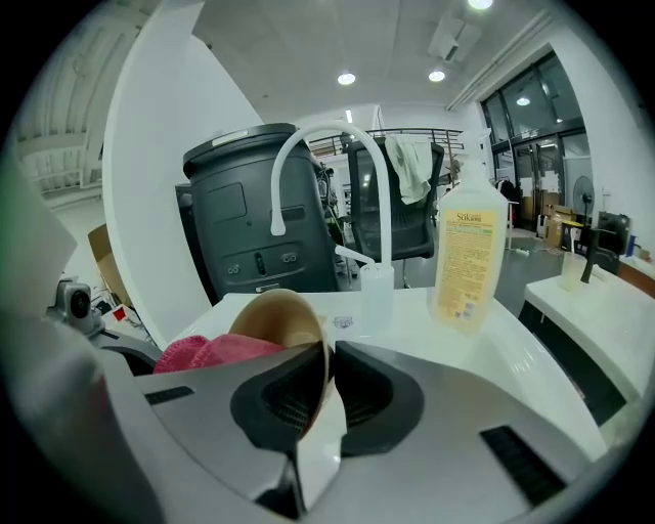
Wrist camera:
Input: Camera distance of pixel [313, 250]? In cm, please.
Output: 61.2
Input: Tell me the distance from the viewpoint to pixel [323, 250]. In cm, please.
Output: 64.4
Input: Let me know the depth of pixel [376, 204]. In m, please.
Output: 0.739
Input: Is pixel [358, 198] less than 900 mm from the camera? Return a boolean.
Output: true
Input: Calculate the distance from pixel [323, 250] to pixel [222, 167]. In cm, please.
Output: 51.4
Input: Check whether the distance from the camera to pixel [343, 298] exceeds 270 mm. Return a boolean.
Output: true
